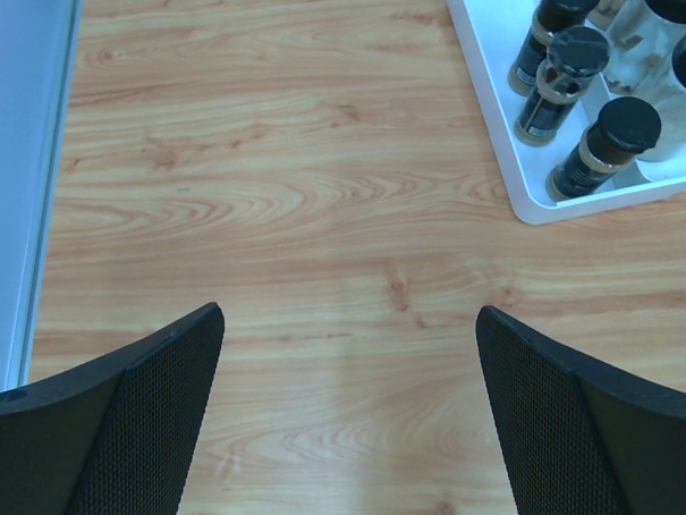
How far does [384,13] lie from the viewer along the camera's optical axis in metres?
0.454

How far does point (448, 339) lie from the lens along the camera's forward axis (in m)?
0.363

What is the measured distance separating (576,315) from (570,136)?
0.164 m

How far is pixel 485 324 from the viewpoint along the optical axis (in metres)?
0.140

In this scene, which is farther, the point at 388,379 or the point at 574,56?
the point at 388,379

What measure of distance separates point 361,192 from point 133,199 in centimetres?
21.5

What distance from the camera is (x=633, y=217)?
37.8 cm

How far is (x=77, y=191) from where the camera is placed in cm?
42.6

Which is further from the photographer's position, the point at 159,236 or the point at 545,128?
the point at 159,236

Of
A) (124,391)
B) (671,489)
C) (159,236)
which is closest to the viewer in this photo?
(671,489)

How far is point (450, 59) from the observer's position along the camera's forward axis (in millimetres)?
434

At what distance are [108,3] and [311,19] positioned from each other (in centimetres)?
22.8

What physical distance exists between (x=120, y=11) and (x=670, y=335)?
620 millimetres

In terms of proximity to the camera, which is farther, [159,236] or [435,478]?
[159,236]

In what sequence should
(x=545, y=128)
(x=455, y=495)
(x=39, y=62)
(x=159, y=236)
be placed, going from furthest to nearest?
(x=39, y=62)
(x=159, y=236)
(x=545, y=128)
(x=455, y=495)

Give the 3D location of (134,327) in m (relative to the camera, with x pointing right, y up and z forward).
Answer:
(-0.181, -0.061, 0.386)

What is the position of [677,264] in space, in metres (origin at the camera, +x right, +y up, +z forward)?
(0.283, -0.006, 0.364)

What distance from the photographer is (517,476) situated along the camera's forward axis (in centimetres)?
11.3

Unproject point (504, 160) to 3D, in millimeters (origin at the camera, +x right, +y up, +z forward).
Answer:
(141, 85, 383)

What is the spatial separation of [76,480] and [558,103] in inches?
14.64

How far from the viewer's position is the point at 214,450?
35.4 centimetres

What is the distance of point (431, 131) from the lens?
1.360 ft

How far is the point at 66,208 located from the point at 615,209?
50.2 centimetres
